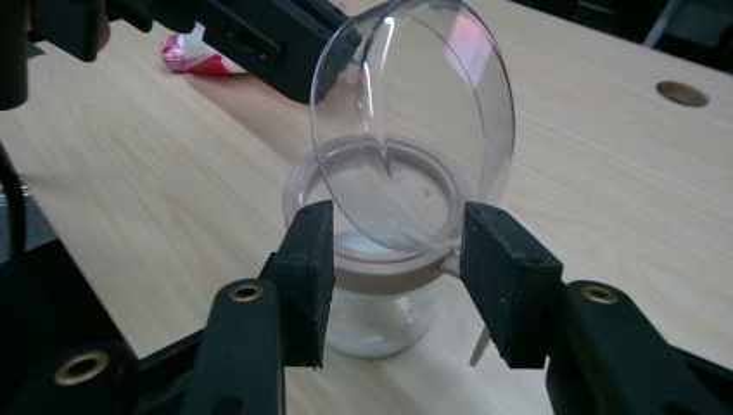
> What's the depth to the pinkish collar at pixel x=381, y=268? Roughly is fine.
15 cm
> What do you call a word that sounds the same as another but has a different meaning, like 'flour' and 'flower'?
Such a word is called a homophone.
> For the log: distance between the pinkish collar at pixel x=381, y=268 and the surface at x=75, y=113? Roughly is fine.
34 cm
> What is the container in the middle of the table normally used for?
It is normally used for storing something, such as food or seasoning.
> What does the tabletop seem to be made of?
Wood or wood-look laminate
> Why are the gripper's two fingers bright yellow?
The gripper's two fingers are not yellow; they are black.
